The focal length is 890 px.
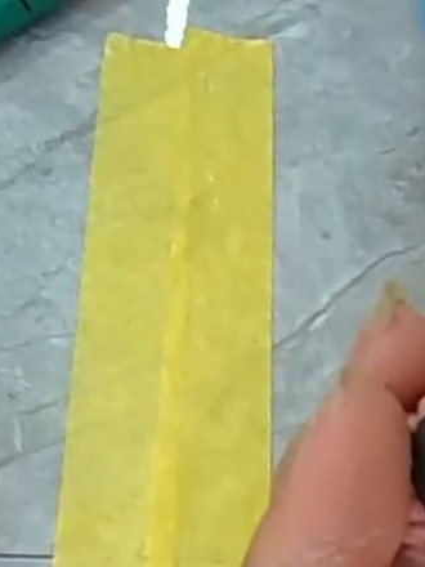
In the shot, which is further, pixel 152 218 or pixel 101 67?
pixel 101 67

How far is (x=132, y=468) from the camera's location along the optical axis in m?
0.152

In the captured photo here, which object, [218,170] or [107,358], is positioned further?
[218,170]

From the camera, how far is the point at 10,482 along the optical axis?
0.152 m

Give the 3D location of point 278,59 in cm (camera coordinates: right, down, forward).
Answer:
(1.5, -5.0, 20.3)

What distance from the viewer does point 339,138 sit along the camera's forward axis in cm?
19.0

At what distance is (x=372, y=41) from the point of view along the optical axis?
0.668 feet

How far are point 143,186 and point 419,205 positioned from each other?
0.184ft

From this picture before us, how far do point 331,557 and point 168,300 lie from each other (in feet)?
0.319

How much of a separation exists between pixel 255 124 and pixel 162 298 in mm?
47

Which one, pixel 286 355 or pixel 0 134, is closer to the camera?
pixel 286 355

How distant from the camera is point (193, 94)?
19.7 centimetres

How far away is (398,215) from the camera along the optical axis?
0.587 feet

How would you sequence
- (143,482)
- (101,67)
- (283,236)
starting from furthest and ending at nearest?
(101,67) → (283,236) → (143,482)

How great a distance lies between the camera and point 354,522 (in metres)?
0.077

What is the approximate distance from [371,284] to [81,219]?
0.192 feet

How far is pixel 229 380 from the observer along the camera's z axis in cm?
16.0

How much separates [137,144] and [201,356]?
5.2cm

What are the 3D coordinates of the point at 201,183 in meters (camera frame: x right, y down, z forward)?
(-0.002, -0.020, 0.184)

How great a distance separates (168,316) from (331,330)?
0.101ft

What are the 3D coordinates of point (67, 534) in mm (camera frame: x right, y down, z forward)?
(-24, 41, 147)

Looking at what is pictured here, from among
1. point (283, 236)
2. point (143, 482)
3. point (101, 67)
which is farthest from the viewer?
point (101, 67)

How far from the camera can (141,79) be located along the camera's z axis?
0.200 m
